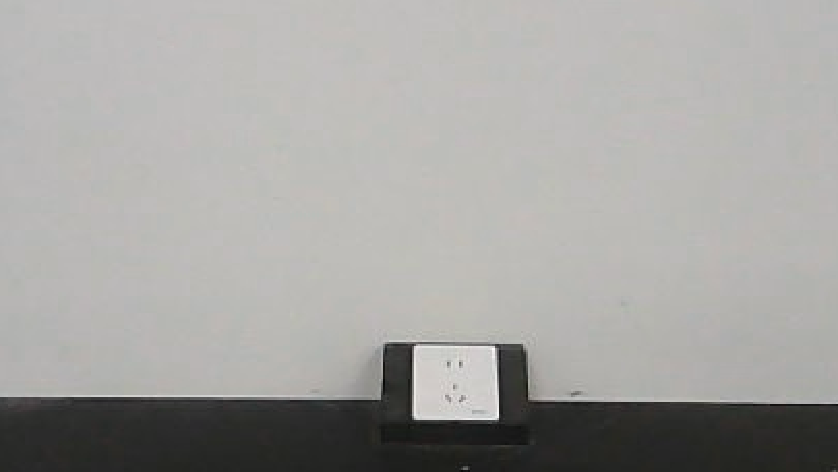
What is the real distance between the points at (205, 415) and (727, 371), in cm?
54.9
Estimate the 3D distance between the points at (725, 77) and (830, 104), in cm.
10.7
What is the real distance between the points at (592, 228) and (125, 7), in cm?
48.8
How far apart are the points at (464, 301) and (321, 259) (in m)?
0.152
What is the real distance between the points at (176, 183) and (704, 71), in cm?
51.4
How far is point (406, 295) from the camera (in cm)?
104.0
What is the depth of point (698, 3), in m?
0.919
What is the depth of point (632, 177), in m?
0.974
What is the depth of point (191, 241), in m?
1.005
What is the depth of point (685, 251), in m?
1.006
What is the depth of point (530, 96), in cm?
94.5
